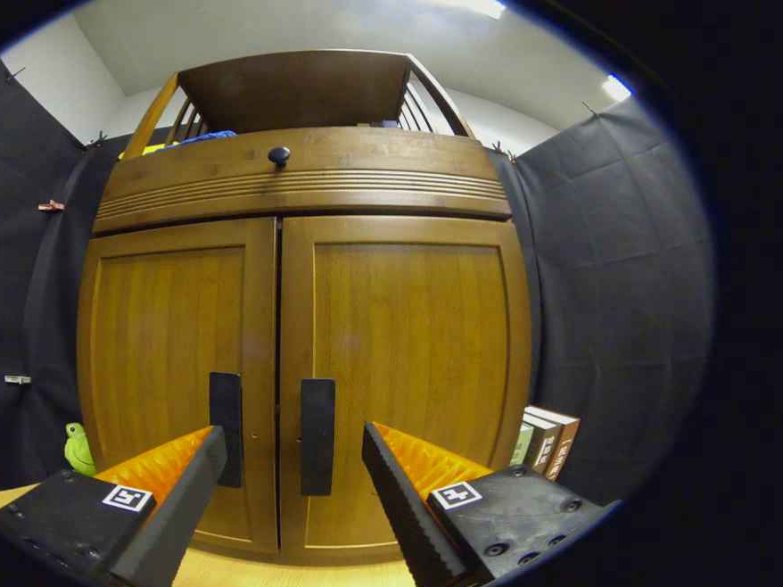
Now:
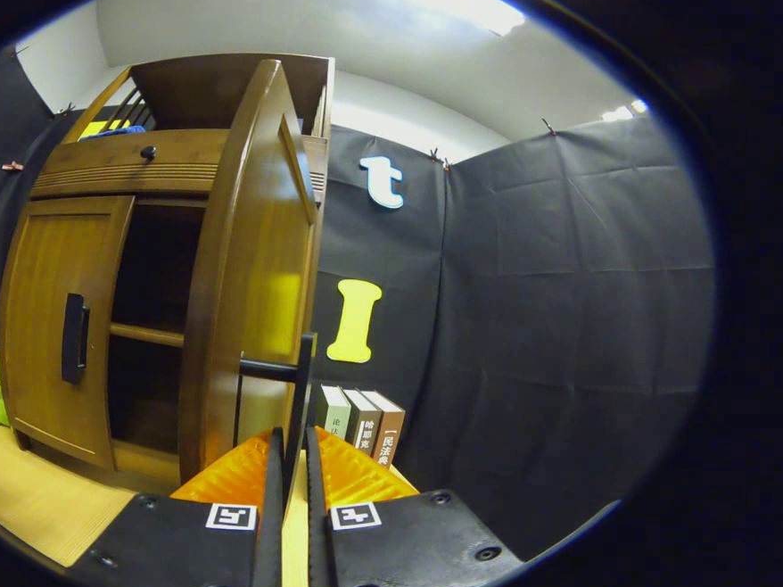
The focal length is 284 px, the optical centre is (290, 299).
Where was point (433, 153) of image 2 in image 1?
[497, 147]
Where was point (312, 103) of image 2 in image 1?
[398, 100]
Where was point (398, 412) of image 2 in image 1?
[572, 423]
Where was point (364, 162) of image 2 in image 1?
hidden
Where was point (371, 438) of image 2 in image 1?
[549, 452]
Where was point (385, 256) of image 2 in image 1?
hidden
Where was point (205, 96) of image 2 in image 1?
[271, 105]
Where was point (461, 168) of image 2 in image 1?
[527, 159]
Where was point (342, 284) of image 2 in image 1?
hidden
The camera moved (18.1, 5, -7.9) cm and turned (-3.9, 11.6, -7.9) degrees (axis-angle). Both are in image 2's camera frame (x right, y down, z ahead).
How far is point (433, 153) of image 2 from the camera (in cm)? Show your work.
In image 1: (497, 147)
Lens distortion: too large to triangulate
Estimated depth ≈ 106.9 cm
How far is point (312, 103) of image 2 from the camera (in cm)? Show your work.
In image 1: (398, 100)
Lens distortion: too large to triangulate
Estimated depth ≈ 66.2 cm
